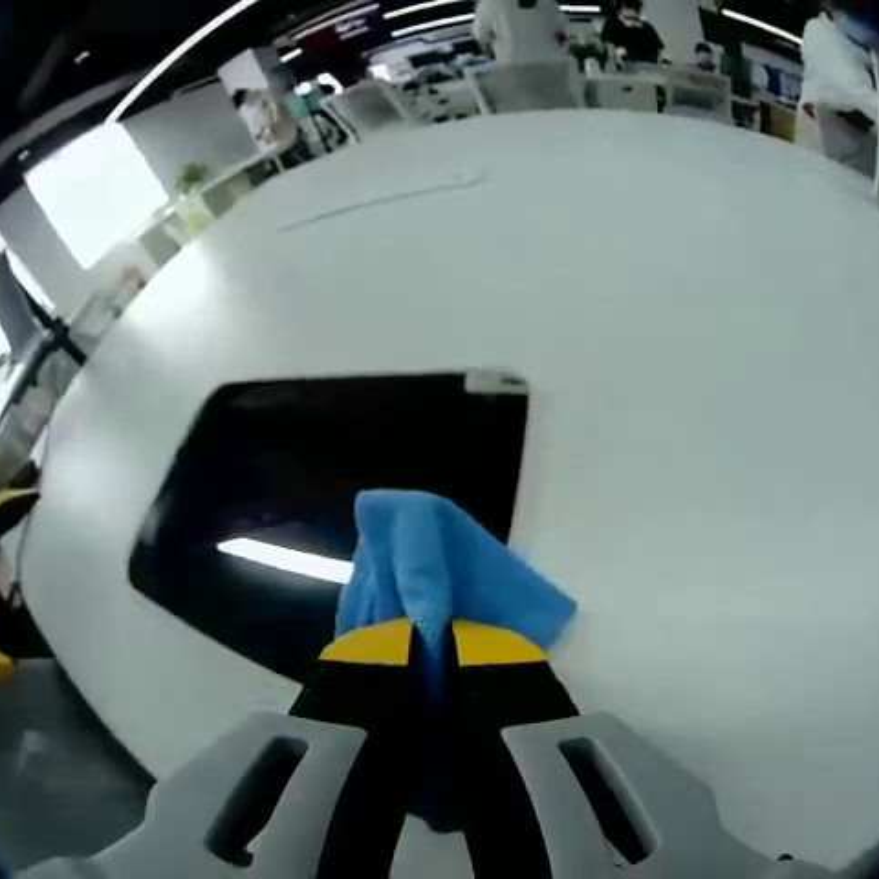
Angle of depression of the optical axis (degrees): 53
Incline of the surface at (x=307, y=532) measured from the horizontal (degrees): 1
